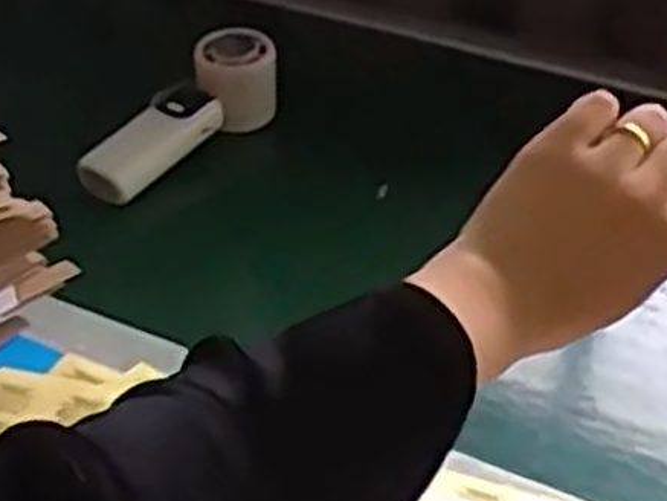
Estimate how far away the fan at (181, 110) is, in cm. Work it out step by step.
Edge pixels: (105, 203), (270, 38)
True size ≈ 15.5 cm
Size in pixels = sqrt((270 - 105)^2 + (203 - 38)^2) = 233 px
Focal length ≈ 1120 px
Distance from the camera = focal length * true size / size in pixels = 1120 * 15.5 / 233 = 74.5 cm
